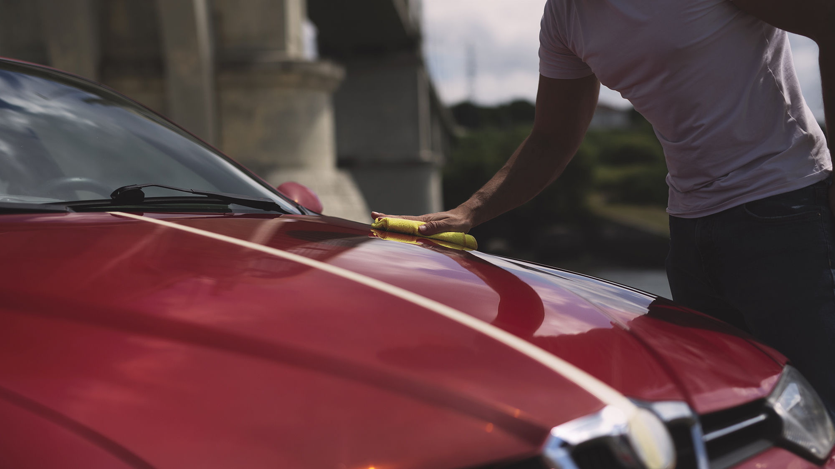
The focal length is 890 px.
Looking through the camera, the wiper blade @ column 223, row 197 is about 231 centimeters away.
